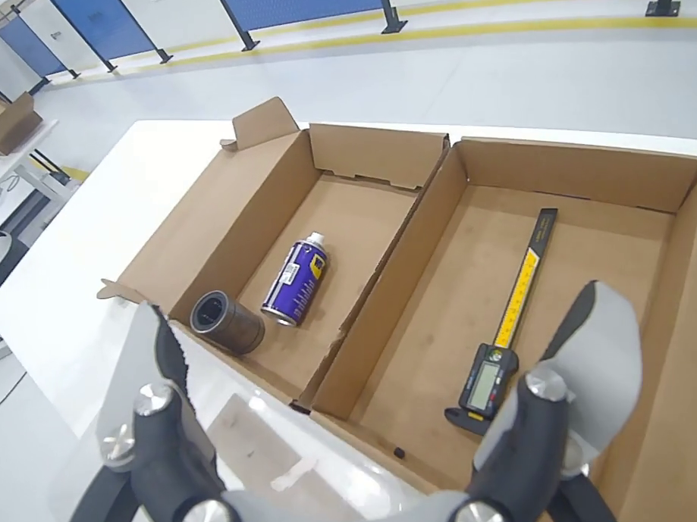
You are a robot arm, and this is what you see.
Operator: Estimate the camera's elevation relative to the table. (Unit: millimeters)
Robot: 331 millimeters
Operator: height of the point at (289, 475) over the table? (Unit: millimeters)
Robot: 0 millimeters
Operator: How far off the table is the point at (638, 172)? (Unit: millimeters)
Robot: 34 millimeters
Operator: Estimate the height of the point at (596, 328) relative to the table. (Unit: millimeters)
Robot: 234 millimeters
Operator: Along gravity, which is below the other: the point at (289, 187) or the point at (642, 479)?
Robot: the point at (289, 187)
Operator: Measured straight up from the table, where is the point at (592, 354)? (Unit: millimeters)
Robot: 235 millimeters
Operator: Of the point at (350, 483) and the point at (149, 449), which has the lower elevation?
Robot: the point at (350, 483)
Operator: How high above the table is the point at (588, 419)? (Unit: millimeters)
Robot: 231 millimeters
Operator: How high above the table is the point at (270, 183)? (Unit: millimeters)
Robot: 50 millimeters
